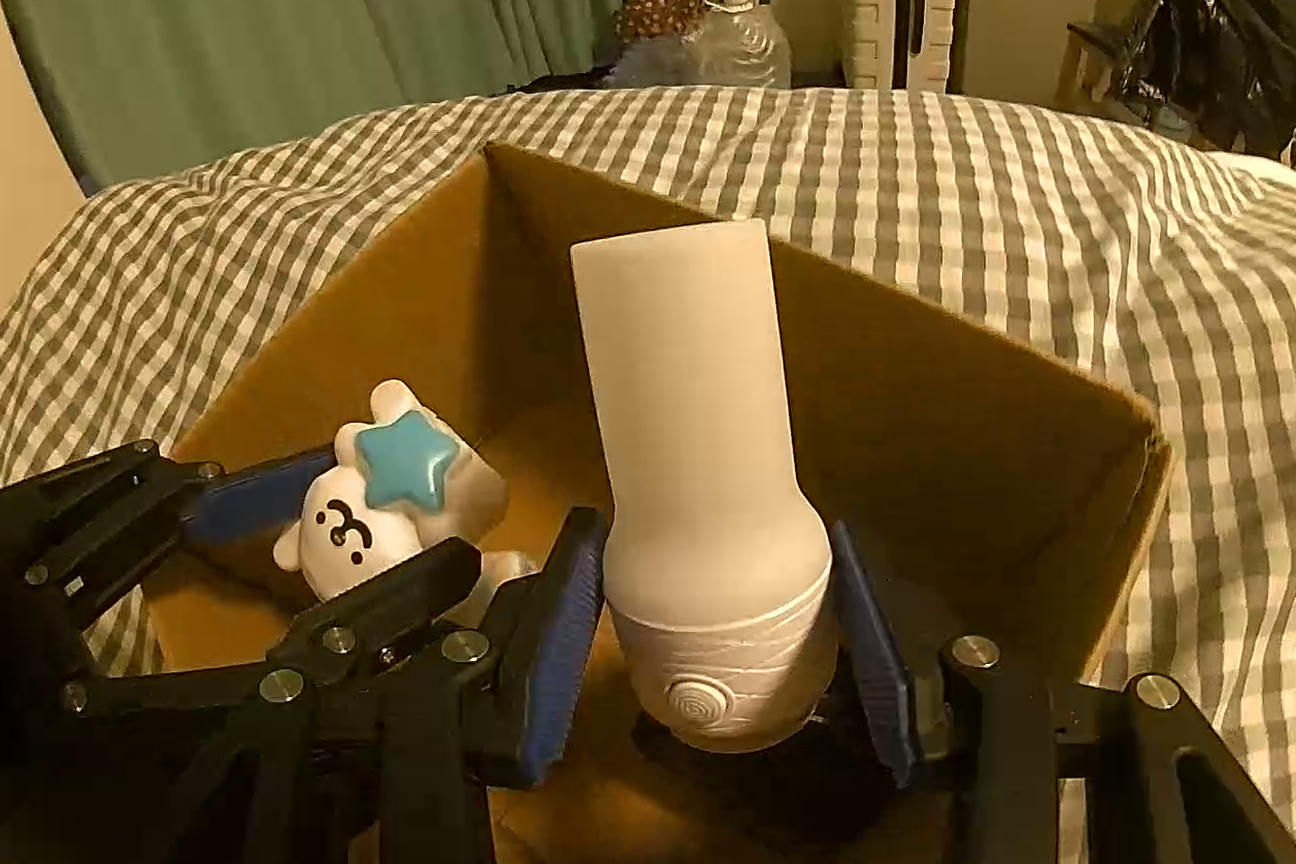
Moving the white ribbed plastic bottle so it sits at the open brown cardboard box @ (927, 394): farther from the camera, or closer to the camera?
farther
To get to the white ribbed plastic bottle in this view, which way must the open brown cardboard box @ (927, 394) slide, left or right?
left
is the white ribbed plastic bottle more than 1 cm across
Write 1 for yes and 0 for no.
1
